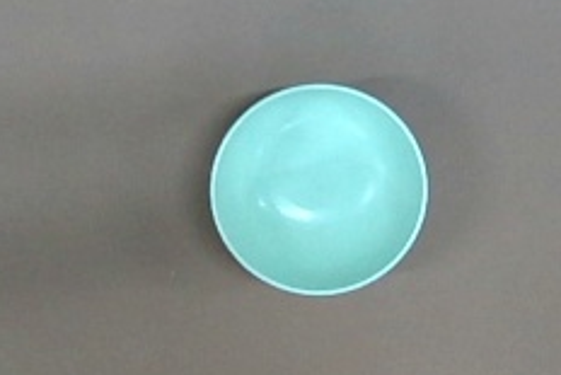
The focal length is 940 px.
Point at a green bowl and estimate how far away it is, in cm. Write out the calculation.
Pixel: (317, 185)
Edges: (211, 189), (426, 189)
Apparent size = 426 - 211 = 215 px
Physical size: about 13.8 cm
Distance from the camera = focal length * physical size / apparent size = 940 * 13.8 / 215 = 60.3 cm
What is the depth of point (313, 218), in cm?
62.0
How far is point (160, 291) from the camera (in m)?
0.641
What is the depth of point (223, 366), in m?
0.648
